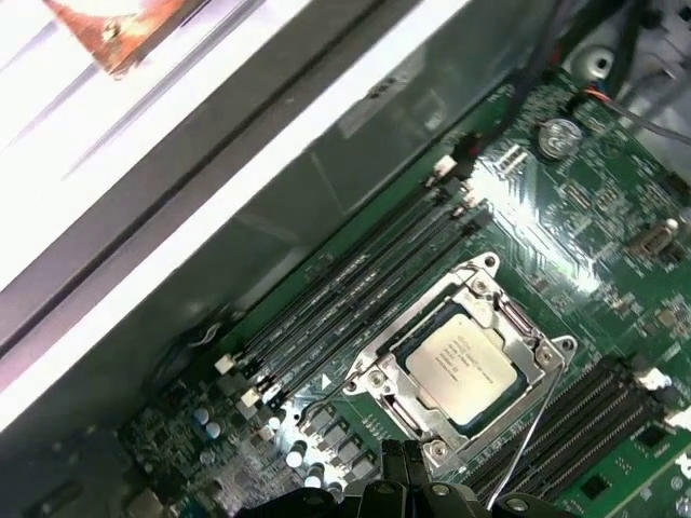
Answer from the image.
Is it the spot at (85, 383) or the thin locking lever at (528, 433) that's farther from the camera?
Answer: the thin locking lever at (528, 433)
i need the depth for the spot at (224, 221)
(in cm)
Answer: Maybe 7.5 cm.
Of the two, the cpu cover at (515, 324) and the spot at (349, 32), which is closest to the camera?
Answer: The spot at (349, 32) is closer.
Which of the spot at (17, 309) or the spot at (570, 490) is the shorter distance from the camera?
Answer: The spot at (17, 309) is nearer.
